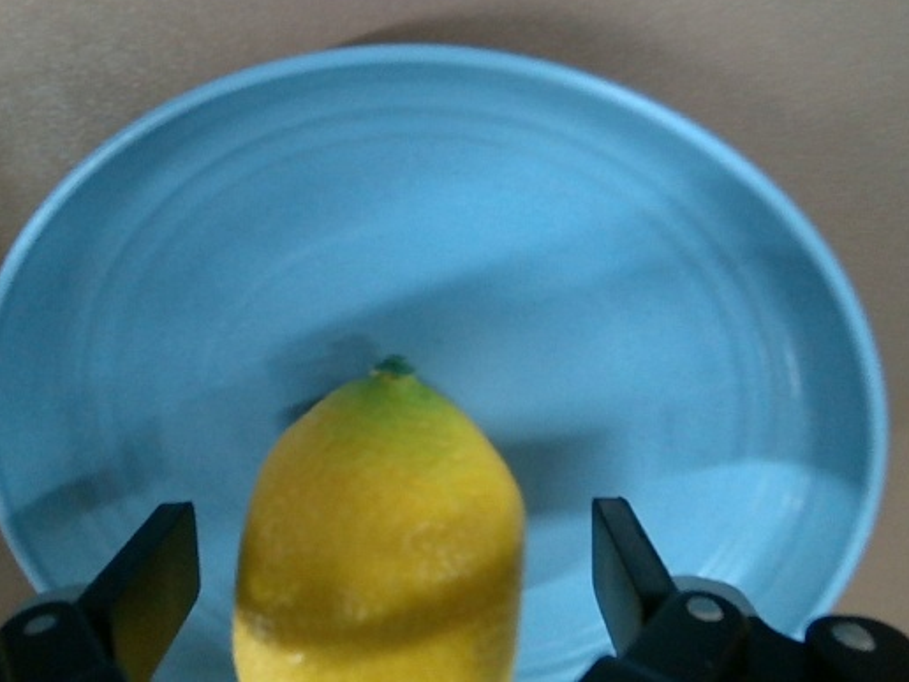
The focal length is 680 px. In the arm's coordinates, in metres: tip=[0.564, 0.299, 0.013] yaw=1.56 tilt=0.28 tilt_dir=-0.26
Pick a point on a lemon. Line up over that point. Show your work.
Lemon: pixel (379, 563)
Going straight down, the gripper lands at: (405, 458)
Gap right in the image ~ 0.003 m
Gap up in the image ~ 0.023 m, ignoring height (the point only appears below the landing spot because of the viewpoint)
Image right, in the arm's axes = (cos(yaw), sin(yaw)) = (cos(1.56), sin(1.56)) = (0.011, 1.000)
Image up, in the arm's axes = (-sin(yaw), cos(yaw)) = (-1.000, 0.011)
Move = gap right * image right + gap up * image up = 0.003 * (0.011, 1.000) + 0.023 * (-1.000, 0.011) = (-0.023, 0.003) m
Target = tip + move = (0.564, 0.299) + (-0.023, 0.003) = (0.541, 0.302) m
Length of the move = sqrt((-0.023)**2 + 0.003**2) = 0.023 m
Lined up to begin with (within 0.02 m)? 0.023 >= 0.02, so no
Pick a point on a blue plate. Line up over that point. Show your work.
Blue plate: pixel (501, 219)
Going straight down, the gripper lands at: (405, 458)
Gap right in the image ~ 0.023 m
Gap up in the image ~ 0.070 m
Image right, in the arm's axes = (cos(yaw), sin(yaw)) = (cos(1.56), sin(1.56)) = (0.011, 1.000)
Image up, in the arm's axes = (-sin(yaw), cos(yaw)) = (-1.000, 0.011)
Move = gap right * image right + gap up * image up = 0.023 * (0.011, 1.000) + 0.070 * (-1.000, 0.011) = (-0.070, 0.024) m
Target = tip + move = (0.564, 0.299) + (-0.070, 0.024) = (0.494, 0.323) m
Length of the move = sqrt((-0.070)**2 + 0.024**2) = 0.074 m
Lined up to begin with (within 0.02 m)? 0.074 >= 0.02, so no
